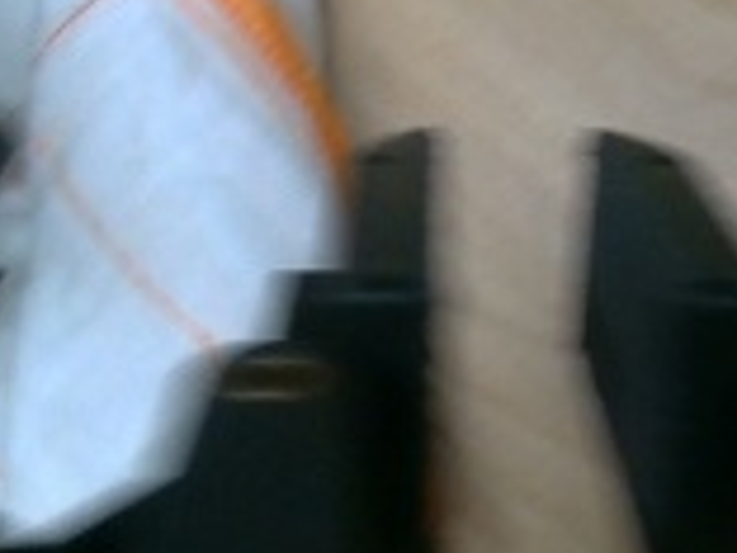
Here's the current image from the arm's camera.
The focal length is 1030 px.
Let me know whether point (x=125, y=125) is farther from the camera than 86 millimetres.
Yes.
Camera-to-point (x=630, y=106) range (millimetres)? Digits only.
166
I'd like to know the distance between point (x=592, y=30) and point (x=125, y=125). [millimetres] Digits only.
80
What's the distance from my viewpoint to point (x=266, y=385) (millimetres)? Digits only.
72
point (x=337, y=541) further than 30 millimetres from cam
Yes.
